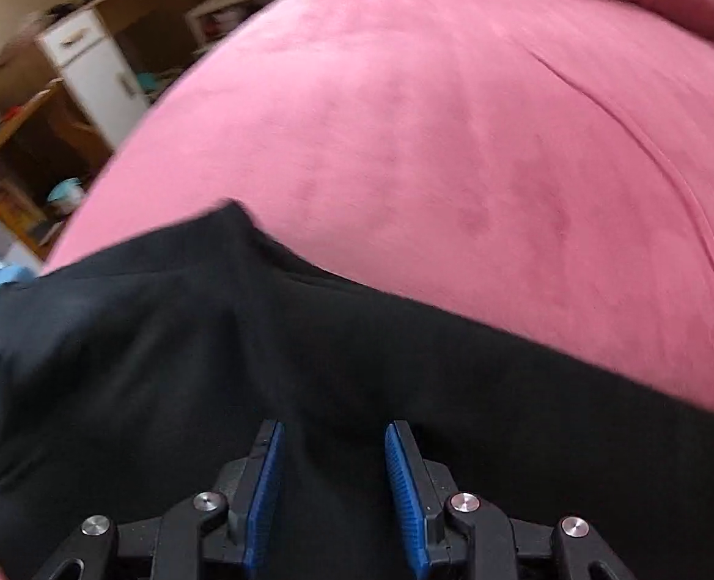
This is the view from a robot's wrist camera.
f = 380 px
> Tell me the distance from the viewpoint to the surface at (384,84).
Roughly 23.4 cm.
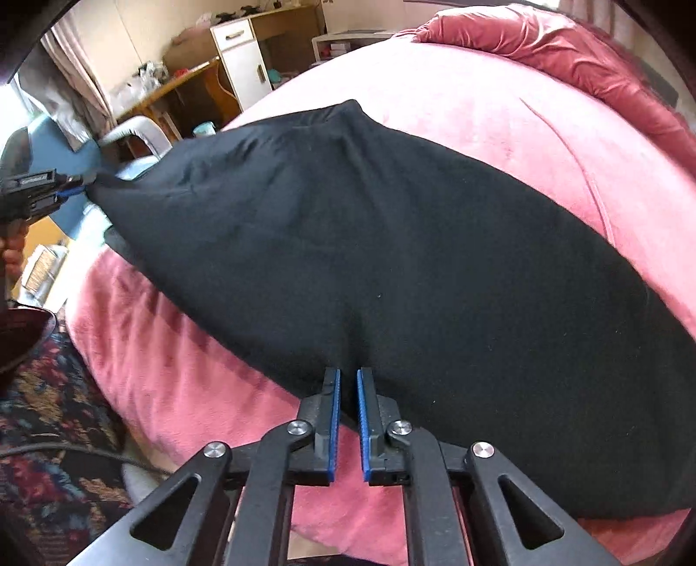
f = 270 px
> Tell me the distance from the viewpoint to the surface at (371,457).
Roughly 6.3 cm.
